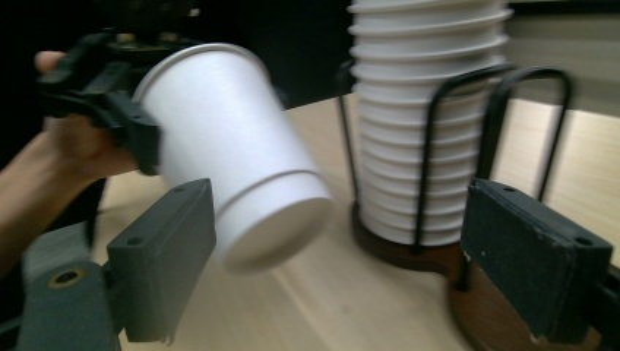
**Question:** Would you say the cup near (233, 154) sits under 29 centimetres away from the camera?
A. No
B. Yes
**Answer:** B.

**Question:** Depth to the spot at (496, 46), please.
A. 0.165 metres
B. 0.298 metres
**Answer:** A.

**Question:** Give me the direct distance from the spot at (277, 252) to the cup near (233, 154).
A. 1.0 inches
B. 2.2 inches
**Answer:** B.

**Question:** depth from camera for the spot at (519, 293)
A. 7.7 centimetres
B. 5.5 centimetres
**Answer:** A.

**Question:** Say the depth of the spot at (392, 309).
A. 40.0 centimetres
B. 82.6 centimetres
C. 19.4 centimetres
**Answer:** C.

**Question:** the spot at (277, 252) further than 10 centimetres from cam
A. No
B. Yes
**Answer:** B.

